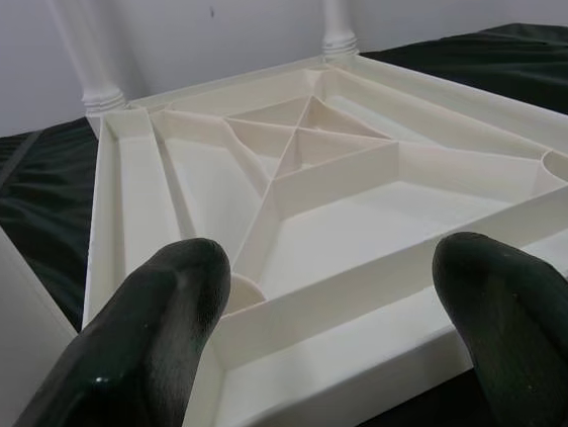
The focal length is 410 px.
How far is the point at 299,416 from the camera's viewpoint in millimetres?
120

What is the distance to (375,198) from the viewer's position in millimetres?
245

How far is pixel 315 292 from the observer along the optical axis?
0.151 meters

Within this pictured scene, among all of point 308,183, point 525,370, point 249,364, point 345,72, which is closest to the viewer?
point 525,370

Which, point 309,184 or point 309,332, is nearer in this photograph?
point 309,332

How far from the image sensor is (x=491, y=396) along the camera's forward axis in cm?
7.7

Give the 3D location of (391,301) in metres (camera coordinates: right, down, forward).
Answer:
(0.043, 0.035, 0.162)

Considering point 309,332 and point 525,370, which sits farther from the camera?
point 309,332

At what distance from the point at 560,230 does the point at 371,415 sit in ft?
0.408

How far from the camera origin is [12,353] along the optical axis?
0.089 metres

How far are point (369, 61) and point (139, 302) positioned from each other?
0.490 meters

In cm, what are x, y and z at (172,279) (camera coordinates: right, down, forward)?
(-2.0, 1.2, 7.6)

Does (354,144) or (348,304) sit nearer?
(348,304)

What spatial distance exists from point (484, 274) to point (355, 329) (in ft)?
0.279

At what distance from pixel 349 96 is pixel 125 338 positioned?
44.2 centimetres

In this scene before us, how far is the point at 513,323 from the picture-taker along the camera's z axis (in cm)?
6.9

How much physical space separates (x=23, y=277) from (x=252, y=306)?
74 mm

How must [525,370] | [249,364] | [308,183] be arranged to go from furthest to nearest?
1. [308,183]
2. [249,364]
3. [525,370]

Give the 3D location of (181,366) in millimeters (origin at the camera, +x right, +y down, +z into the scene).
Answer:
(-18, 27, 73)

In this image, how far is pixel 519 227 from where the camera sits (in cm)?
17.2

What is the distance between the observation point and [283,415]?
0.117 meters

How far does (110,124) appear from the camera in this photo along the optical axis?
1.472 feet
